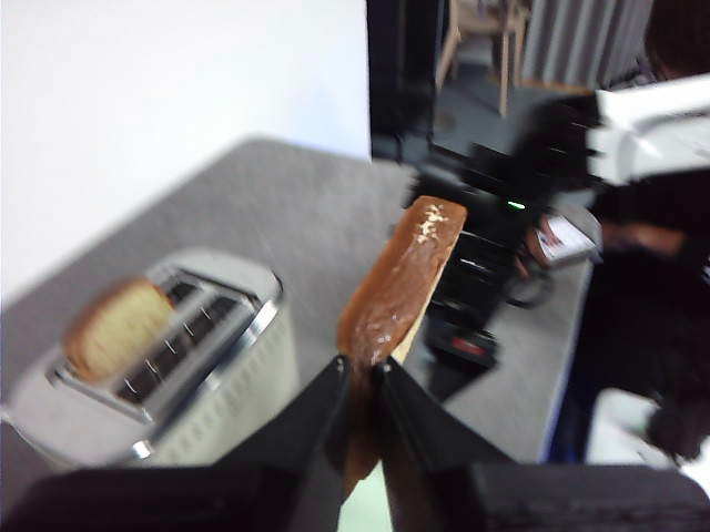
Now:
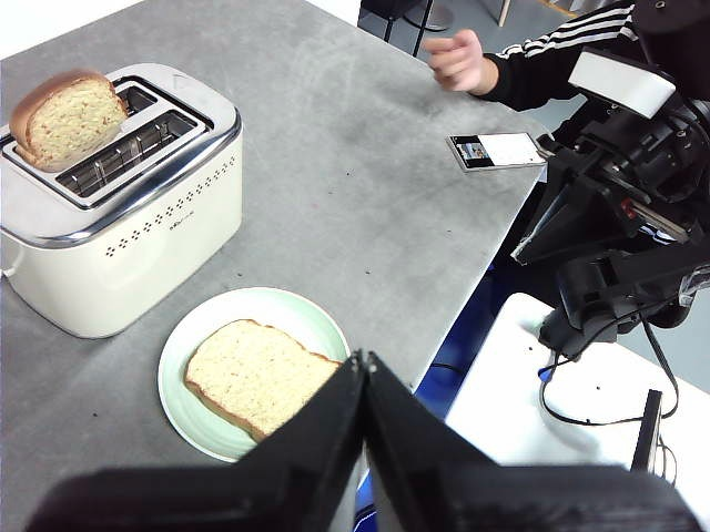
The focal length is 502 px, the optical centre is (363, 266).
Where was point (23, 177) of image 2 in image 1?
[82, 401]
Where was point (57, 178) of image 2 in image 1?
[113, 392]
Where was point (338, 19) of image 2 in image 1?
[354, 159]
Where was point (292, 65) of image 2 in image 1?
[319, 210]
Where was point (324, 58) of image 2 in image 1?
[347, 195]
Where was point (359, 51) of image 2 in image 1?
[379, 180]
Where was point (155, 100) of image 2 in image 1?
[199, 286]
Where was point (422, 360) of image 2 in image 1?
hidden
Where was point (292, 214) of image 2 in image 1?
hidden
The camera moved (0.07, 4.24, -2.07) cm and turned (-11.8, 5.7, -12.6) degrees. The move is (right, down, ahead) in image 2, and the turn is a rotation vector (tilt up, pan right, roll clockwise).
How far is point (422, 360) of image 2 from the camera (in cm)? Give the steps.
In image 1: hidden, so can't triangulate
Estimated depth ≈ 60.2 cm
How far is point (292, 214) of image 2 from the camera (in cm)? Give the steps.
In image 1: hidden, so can't triangulate
Estimated depth ≈ 70.3 cm
